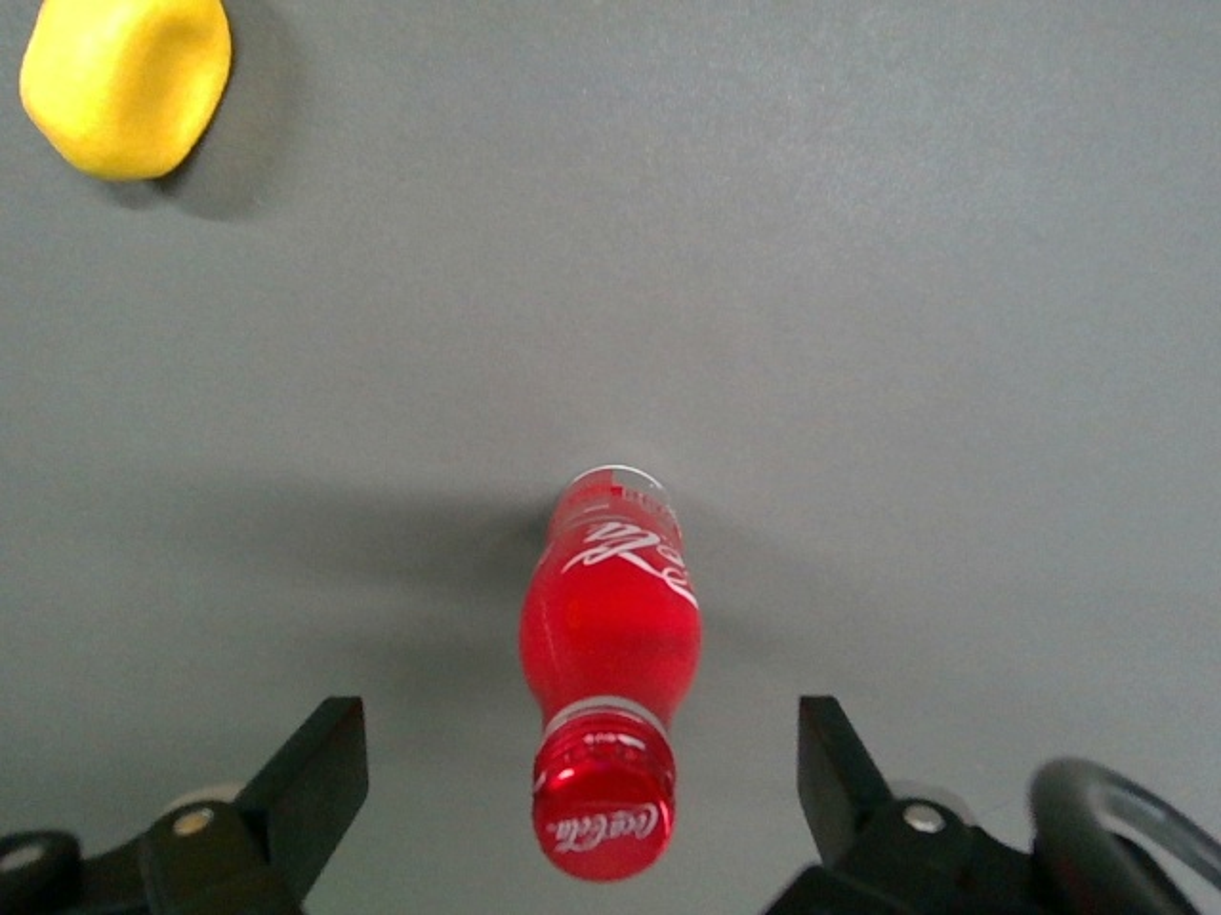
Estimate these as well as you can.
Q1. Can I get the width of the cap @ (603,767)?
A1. 0.022 m.

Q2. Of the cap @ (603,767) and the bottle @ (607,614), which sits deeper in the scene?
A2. The bottle.

